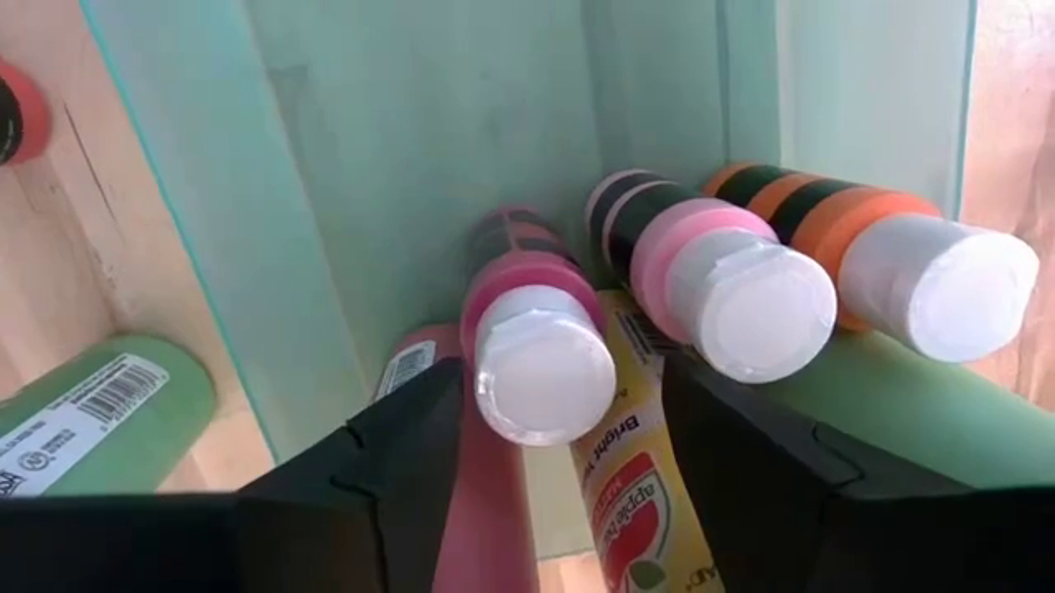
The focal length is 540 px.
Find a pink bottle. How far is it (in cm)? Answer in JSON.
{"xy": [533, 322], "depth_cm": 10.0}
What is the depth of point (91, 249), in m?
0.182
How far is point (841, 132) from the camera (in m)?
0.190
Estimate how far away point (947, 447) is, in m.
0.094
